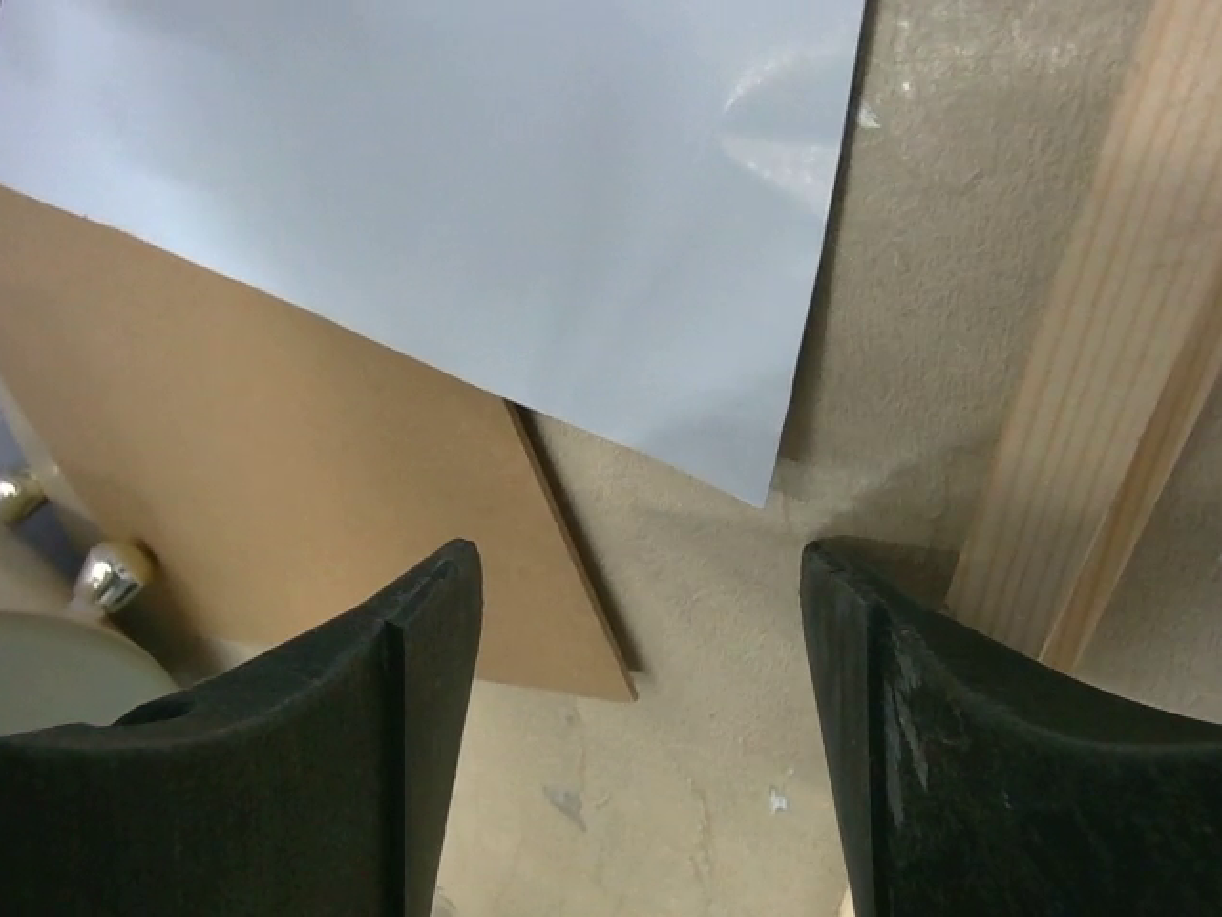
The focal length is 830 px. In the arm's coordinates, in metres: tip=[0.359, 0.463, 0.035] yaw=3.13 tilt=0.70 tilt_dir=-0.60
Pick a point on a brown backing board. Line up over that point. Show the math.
Brown backing board: pixel (268, 447)
Where the gripper would land: (698, 509)
Offset right in the picture ≈ -0.147 m
Offset up in the picture ≈ -0.030 m (measured in the arm's xy plane; from this camera angle, the point appears above the landing spot)
Picture right, in the arm's axes = (cos(yaw), sin(yaw)) = (cos(3.13), sin(3.13)) = (-1.000, 0.012)
Picture up, in the arm's axes = (-sin(yaw), cos(yaw)) = (-0.012, -1.000)
Move = offset right × picture right + offset up × picture up = -0.147 × (-1.000, 0.012) + (-0.030) × (-0.012, -1.000) = (0.147, 0.028) m
Target = tip + move = (0.359, 0.463) + (0.147, 0.028) = (0.506, 0.491) m
Distance to move = √(0.147² + 0.028²) = 0.150 m
Already lined up (within 0.02 m)? 0.150 ≥ 0.02, so no
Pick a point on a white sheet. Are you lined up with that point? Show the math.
White sheet: pixel (514, 180)
Where the gripper would land: (698, 509)
Offset right in the picture ≈ -0.038 m
Offset up in the picture ≈ 0.059 m
Picture right, in the arm's axes = (cos(yaw), sin(yaw)) = (cos(3.13), sin(3.13)) = (-1.000, 0.012)
Picture up, in the arm's axes = (-sin(yaw), cos(yaw)) = (-0.012, -1.000)
Move = offset right × picture right + offset up × picture up = -0.038 × (-1.000, 0.012) + 0.059 × (-0.012, -1.000) = (0.037, -0.059) m
Target = tip + move = (0.359, 0.463) + (0.037, -0.059) = (0.396, 0.404) m
Distance to move = √(0.037² + (-0.059)²) = 0.070 m
Lined up (within 0.02 m)? 0.070 ≥ 0.02, so no
